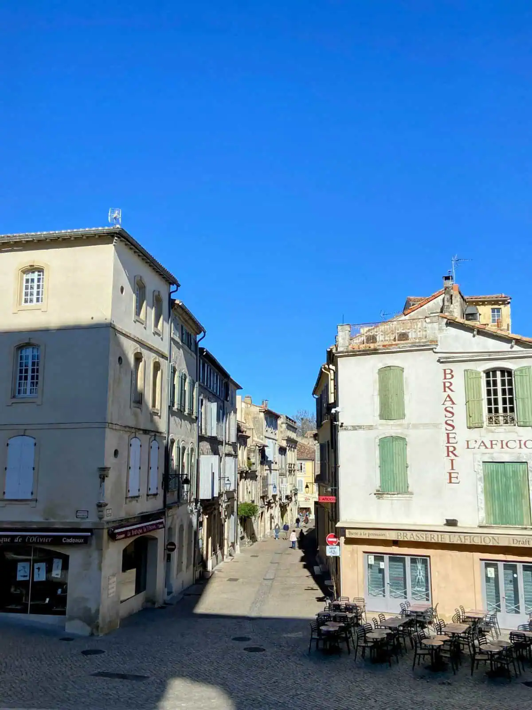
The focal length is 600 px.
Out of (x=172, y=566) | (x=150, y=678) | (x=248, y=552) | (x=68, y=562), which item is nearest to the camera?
(x=150, y=678)

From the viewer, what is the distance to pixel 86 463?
1977 centimetres

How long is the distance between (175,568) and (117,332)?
11.8 m

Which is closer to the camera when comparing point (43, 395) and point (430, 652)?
point (430, 652)

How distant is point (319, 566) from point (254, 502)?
17474 mm

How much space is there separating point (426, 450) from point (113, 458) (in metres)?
10.8

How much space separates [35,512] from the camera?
19.7m

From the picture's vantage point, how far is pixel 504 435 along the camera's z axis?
2041 cm

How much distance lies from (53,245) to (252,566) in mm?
23054

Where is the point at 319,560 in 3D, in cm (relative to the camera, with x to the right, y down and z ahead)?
(325, 1248, 3678)

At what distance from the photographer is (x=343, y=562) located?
21516 millimetres

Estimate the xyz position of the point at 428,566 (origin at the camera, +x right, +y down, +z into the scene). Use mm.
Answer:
(5508, 7196, 20547)

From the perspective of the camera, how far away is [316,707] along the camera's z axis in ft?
41.5

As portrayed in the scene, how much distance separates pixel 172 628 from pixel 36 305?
12.0 m

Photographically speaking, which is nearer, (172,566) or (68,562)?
(68,562)

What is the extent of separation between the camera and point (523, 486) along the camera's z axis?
19984 millimetres

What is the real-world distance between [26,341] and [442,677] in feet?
53.6

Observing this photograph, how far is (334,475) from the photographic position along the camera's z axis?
26.5m

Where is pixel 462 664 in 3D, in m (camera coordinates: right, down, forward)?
(5.18, 8.15, 15.96)

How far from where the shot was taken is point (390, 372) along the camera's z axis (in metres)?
22.1

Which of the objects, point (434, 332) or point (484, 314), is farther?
point (484, 314)

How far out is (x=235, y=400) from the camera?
4422 centimetres

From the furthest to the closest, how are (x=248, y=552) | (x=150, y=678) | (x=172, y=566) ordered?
(x=248, y=552)
(x=172, y=566)
(x=150, y=678)
